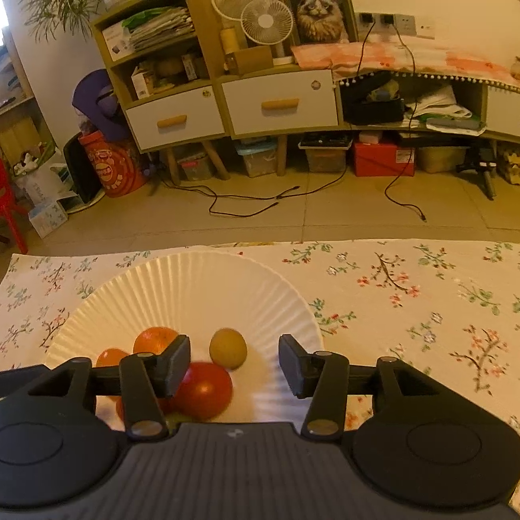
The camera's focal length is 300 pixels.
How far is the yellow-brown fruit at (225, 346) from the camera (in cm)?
20.0
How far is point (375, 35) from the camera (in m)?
0.741
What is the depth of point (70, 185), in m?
1.378
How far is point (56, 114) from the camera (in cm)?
131.1
